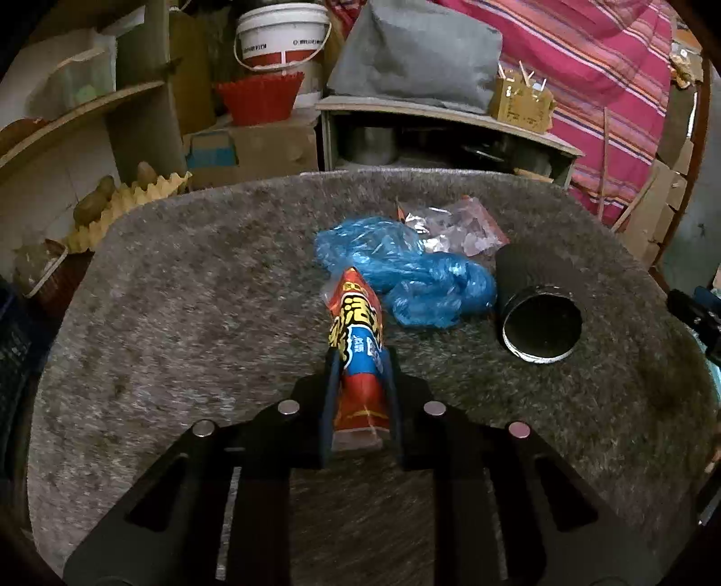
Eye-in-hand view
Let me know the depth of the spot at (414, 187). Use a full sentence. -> Judging by eye, the spot at (414, 187) is 12.5 in from the camera.
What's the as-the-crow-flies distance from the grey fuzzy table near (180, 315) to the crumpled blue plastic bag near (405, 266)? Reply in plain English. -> Straight-line distance, the grey fuzzy table near (180, 315) to the crumpled blue plastic bag near (405, 266): 6.7 in.
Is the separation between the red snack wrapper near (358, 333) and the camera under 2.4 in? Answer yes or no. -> No
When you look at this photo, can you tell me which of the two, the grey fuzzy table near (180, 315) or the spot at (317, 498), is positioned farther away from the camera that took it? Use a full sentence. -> Looking at the grey fuzzy table near (180, 315) and the spot at (317, 498), the one further back is the grey fuzzy table near (180, 315).
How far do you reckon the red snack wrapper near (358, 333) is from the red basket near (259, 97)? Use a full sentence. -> The red snack wrapper near (358, 333) and the red basket near (259, 97) are 25.9 in apart.
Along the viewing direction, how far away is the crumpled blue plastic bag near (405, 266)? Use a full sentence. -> The range from the camera to the crumpled blue plastic bag near (405, 266) is 6.8 in.
